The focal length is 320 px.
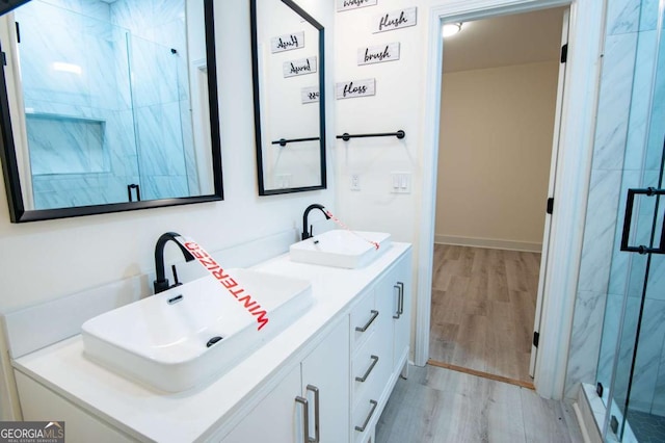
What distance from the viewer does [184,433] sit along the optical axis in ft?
1.72

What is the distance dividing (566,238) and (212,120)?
1762mm

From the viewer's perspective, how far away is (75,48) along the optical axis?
0.85 m

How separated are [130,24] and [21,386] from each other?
1.00 metres

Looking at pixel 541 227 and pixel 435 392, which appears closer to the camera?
pixel 435 392

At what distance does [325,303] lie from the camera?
103 cm

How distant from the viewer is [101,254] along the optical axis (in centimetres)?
91

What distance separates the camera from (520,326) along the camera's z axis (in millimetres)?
2555

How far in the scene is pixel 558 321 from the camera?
173cm

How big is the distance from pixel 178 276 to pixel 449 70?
4.64 m

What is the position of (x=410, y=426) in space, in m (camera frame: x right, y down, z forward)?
(0.39, 1.01, 1.60)

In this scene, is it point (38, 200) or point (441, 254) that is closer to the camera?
point (38, 200)

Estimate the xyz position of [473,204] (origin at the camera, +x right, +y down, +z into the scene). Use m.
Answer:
(2.08, -0.25, 4.79)

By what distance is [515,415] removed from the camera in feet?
5.47

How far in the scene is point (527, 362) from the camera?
2.09 meters

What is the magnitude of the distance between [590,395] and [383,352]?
1.11 metres

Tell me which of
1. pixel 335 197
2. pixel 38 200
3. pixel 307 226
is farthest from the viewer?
pixel 335 197

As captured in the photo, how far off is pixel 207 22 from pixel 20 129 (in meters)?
0.70

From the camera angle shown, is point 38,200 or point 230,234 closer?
point 38,200

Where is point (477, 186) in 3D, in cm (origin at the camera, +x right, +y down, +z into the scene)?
(210, -50, 471)

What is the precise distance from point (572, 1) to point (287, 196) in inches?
65.1

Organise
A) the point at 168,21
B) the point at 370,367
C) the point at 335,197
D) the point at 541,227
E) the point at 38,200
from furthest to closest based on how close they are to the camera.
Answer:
the point at 541,227
the point at 335,197
the point at 370,367
the point at 168,21
the point at 38,200

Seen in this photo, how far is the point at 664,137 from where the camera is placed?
1.30 meters
